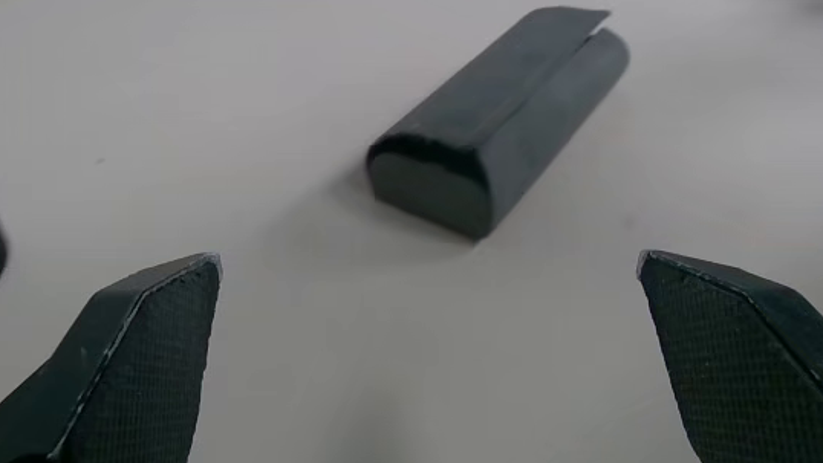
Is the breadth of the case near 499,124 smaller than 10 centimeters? yes
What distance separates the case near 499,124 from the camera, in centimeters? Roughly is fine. approximately 23 centimeters
